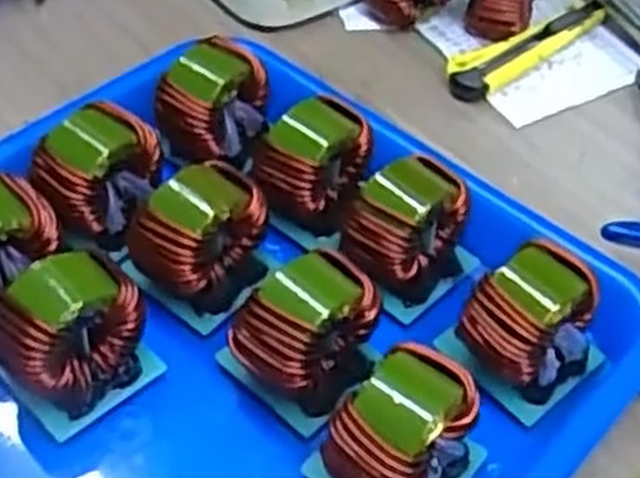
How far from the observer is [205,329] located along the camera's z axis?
0.36 metres

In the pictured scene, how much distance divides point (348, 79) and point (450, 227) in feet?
0.46

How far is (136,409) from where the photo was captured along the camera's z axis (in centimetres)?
33.7

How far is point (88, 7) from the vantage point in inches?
19.79

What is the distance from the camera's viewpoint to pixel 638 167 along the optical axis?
449 mm

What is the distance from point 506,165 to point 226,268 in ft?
0.50

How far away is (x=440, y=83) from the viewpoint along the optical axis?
476 mm

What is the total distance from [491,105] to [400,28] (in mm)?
70

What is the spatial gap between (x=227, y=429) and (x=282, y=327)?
0.159 feet

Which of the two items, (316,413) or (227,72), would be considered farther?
(227,72)

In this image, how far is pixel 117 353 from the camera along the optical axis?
333 mm

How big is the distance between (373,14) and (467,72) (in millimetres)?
68

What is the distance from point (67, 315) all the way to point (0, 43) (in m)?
0.23

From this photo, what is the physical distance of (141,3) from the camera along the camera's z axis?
19.92 inches

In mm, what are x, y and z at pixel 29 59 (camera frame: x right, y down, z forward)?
(-144, -89, 476)

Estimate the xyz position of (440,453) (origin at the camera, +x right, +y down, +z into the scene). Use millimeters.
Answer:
(39, 69, 310)

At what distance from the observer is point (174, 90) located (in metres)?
0.39

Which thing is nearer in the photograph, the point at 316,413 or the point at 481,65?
the point at 316,413

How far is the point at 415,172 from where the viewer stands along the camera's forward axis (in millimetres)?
364

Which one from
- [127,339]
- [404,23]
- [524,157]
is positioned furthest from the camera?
[404,23]

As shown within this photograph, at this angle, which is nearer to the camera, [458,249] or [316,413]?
[316,413]

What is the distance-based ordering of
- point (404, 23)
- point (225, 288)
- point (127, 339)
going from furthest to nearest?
point (404, 23), point (225, 288), point (127, 339)

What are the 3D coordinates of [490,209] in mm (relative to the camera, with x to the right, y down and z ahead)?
(68, -12, 379)
